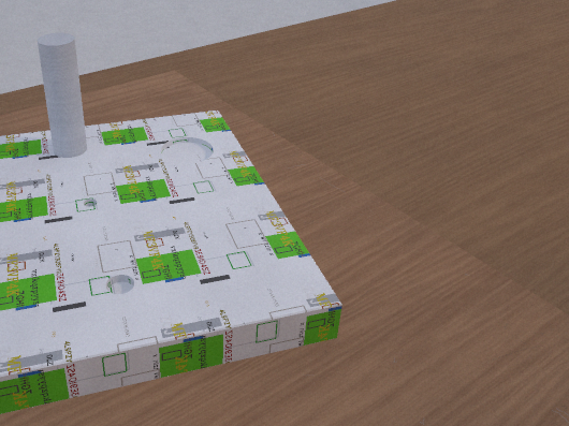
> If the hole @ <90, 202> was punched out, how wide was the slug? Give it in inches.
0.2
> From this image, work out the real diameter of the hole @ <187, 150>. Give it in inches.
1.0
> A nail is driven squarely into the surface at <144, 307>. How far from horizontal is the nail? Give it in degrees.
90
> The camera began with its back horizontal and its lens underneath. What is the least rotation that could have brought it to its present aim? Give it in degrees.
54
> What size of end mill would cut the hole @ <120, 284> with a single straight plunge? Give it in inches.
0.4
